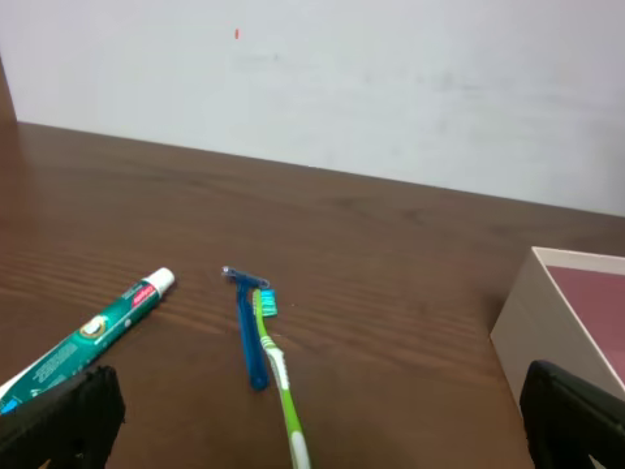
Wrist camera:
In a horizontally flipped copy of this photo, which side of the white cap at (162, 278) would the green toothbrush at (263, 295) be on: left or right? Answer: left
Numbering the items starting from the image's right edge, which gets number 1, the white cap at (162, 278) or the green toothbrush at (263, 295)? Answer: the green toothbrush
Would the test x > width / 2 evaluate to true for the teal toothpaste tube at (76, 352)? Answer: no
